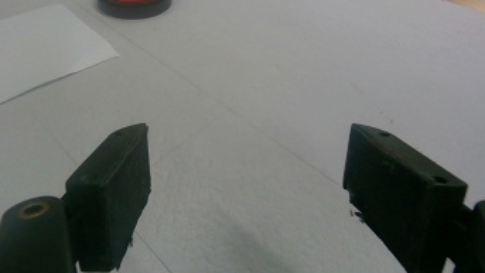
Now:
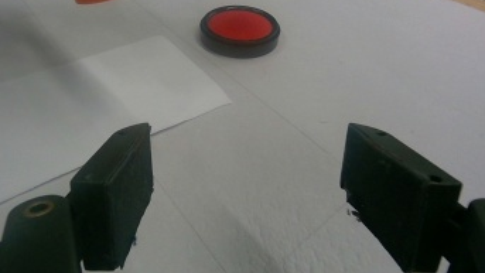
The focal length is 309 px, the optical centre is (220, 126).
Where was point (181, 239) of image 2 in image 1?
[56, 165]
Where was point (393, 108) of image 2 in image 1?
[266, 50]
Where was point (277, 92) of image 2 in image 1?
[164, 44]
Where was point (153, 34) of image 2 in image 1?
[50, 3]
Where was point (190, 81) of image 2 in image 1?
[82, 41]
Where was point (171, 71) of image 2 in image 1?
[65, 34]
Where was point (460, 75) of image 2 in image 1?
[329, 21]
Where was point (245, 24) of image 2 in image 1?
out of view
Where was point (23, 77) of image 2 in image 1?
out of view
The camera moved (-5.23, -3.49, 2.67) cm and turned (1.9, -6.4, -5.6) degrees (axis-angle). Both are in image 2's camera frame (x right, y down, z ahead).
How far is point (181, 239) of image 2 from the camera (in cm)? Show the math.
Match in image 1: (56, 165)
Lens distortion: small
Without the rotation = (56, 165) rotated by (-1.9, 6.4, 5.6) degrees = (94, 159)
Parallax in x = 94 − 181 = -87 px
Pixels from centre = 94 − 220 = -126 px
Depth = (focal length × move right − pixels from centre × move ahead) / parallax = (309 × (-5.23) − (-126) × 2.67) / (-87) = (-1616.07 − (-336.42)) / (-87) = -1279.65 / (-87) = 14.7 cm
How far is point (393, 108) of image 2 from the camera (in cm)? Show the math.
Match in image 1: (266, 50)
Lens distortion: small
Without the rotation = (266, 50) rotated by (-1.9, 6.4, 5.6) degrees = (308, 66)
Parallax in x = 308 − 393 = -85 px
Pixels from centre = 308 − 220 = 88 px
Depth = (focal length × move right − pixels from centre × move ahead) / parallax = (309 × (-5.23) − 88 × 2.67) / (-85) = (-1616.07 − 234.96) / (-85) = -1851.03 / (-85) = 21.8 cm
